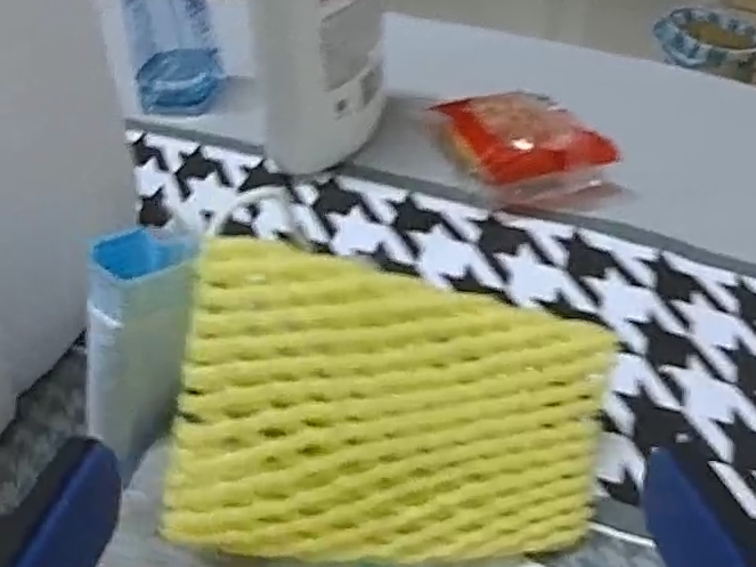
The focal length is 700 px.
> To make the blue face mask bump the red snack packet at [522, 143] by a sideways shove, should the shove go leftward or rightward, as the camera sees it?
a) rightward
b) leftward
a
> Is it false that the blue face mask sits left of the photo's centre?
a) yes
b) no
b
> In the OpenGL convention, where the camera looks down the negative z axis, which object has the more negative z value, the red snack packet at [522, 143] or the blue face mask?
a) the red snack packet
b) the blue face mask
a
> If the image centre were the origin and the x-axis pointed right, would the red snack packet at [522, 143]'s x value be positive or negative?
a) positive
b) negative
a
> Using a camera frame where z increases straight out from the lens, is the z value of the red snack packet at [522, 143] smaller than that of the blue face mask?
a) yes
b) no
b
